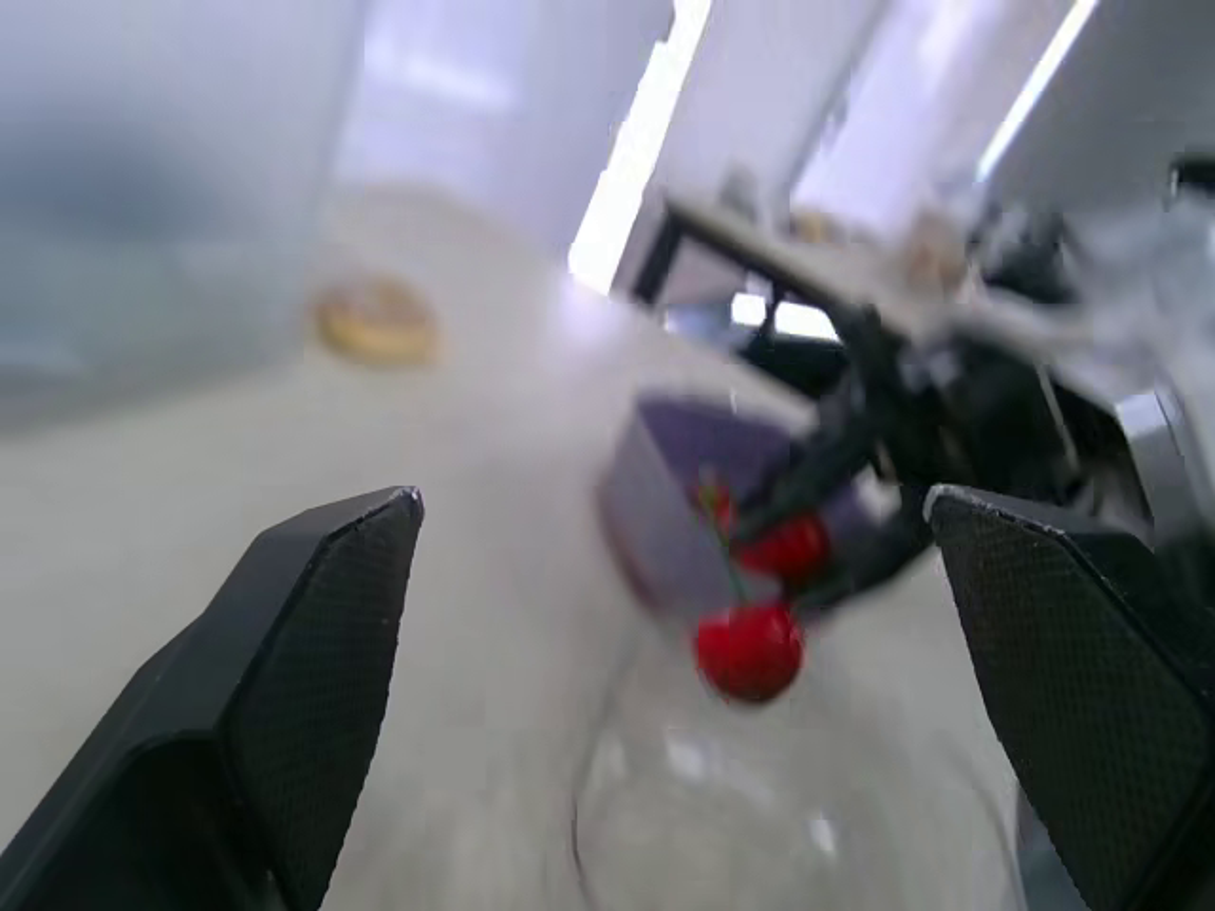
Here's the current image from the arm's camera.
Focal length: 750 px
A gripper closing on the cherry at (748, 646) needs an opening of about 3.0 centimeters.
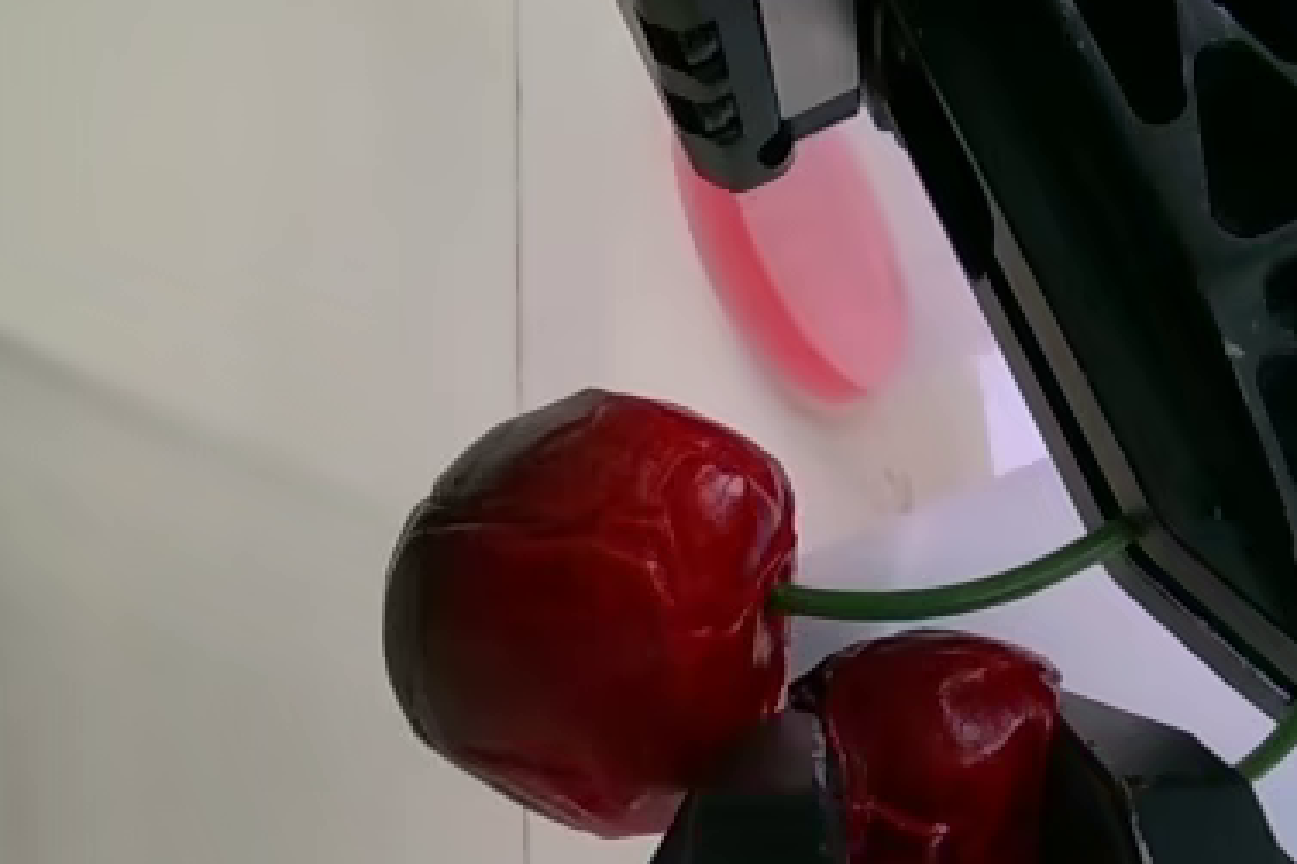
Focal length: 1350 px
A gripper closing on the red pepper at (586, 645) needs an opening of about 3.0 centimeters.
